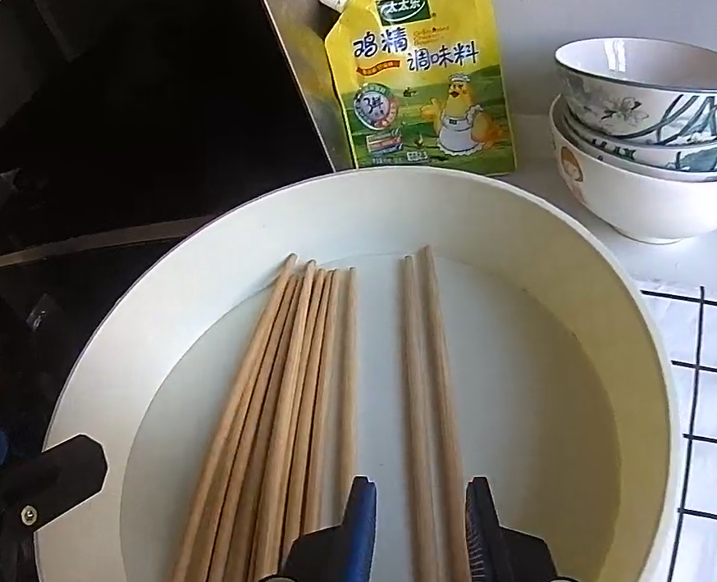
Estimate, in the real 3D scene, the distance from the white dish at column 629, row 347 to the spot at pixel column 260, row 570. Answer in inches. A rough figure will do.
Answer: Estimated: 7 in.
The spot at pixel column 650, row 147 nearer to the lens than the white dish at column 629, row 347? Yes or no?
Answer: No.
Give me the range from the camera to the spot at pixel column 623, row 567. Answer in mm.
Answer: Its depth is about 131 mm.
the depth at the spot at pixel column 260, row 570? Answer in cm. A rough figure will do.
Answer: Estimated at 19 cm.
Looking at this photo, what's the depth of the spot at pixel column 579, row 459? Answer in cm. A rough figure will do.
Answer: 19 cm, roughly.
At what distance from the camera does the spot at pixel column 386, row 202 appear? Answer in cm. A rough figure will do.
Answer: It's about 28 cm away.
